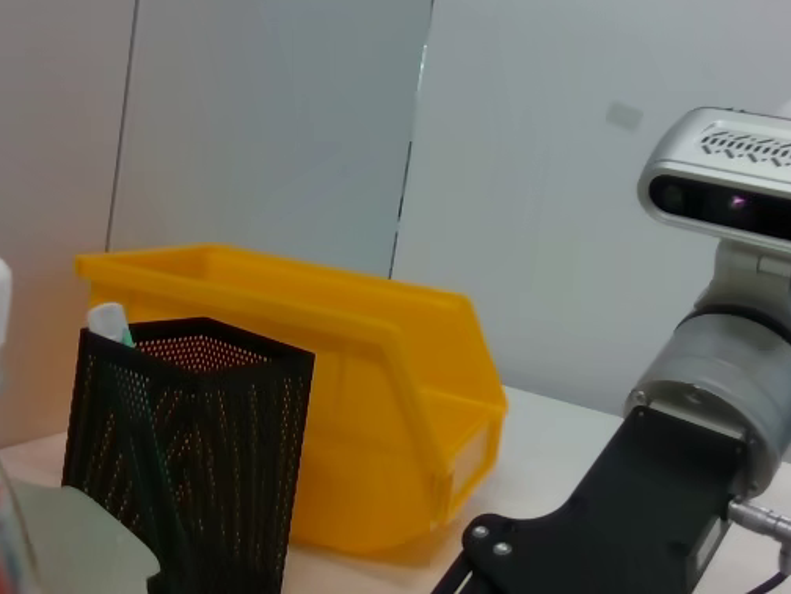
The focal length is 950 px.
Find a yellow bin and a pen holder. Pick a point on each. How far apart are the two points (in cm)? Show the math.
Yellow bin: at (349, 373), depth ~ 46.2 cm
Pen holder: at (184, 454), depth ~ 36.7 cm
Gap in the image plane ~ 6.3 cm
Depth gap = 46.2 - 36.7 = 9.5 cm
Distance = sqrt(gap in the image plane**2 + depth gap**2) = sqrt(6.3**2 + 9.5**2) = 11.4 cm
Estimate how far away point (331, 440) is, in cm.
47.0
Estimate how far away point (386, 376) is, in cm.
45.4
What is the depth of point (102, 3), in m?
0.56
